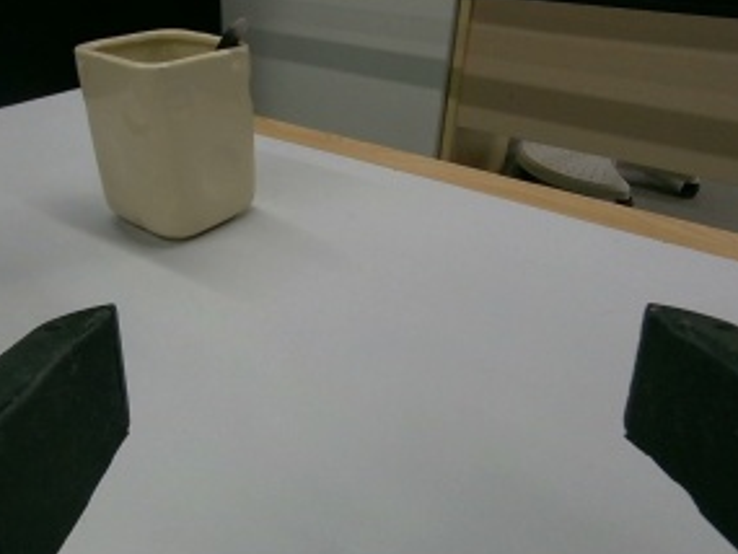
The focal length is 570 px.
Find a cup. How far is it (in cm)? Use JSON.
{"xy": [161, 84], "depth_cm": 29.3}
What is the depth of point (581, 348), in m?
0.276
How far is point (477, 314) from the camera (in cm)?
29.7
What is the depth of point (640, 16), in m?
1.181
